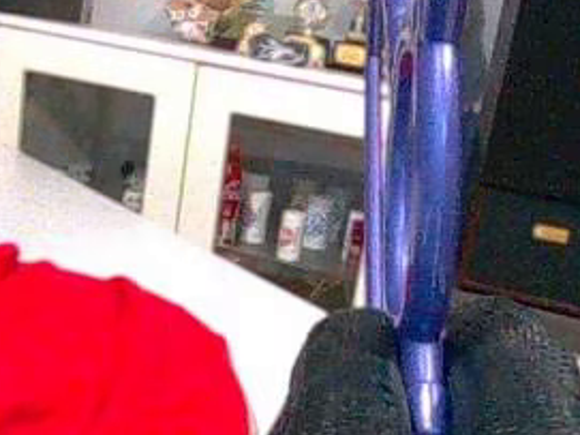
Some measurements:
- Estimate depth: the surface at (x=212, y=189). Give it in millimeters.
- The camera is 1290 mm from the surface at (x=212, y=189).
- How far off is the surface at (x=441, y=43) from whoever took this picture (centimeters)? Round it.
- Around 9 cm.
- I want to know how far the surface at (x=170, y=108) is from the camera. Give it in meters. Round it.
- That's 1.30 m.
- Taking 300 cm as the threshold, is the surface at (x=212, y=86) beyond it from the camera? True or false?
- false
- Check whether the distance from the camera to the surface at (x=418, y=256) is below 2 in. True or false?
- false
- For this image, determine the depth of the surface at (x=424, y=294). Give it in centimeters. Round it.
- Estimated at 9 cm.
